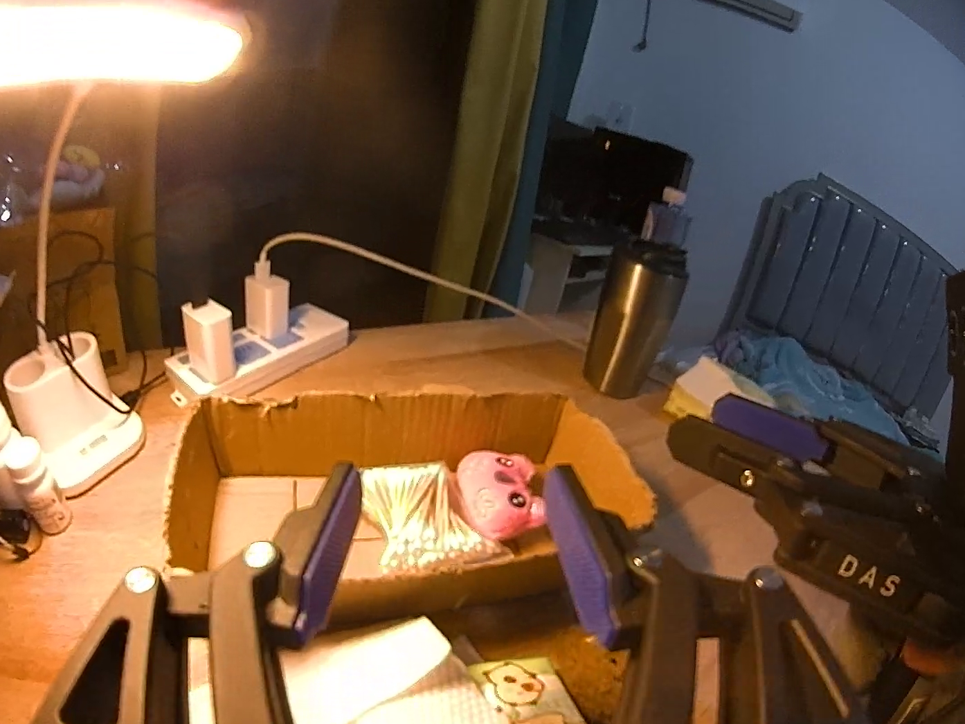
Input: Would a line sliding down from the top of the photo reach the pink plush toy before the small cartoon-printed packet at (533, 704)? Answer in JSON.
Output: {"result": "yes"}
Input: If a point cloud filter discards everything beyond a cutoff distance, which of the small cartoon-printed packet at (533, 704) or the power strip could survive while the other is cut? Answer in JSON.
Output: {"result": "the small cartoon-printed packet"}
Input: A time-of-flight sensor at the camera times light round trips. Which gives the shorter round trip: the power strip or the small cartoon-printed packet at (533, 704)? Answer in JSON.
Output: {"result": "the small cartoon-printed packet"}
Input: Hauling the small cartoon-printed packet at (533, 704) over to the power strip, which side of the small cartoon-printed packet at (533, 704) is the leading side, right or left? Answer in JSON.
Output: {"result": "left"}
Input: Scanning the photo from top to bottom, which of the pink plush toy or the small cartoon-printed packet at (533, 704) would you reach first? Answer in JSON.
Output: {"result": "the pink plush toy"}
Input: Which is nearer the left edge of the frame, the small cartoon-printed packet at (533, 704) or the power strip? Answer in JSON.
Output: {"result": "the power strip"}
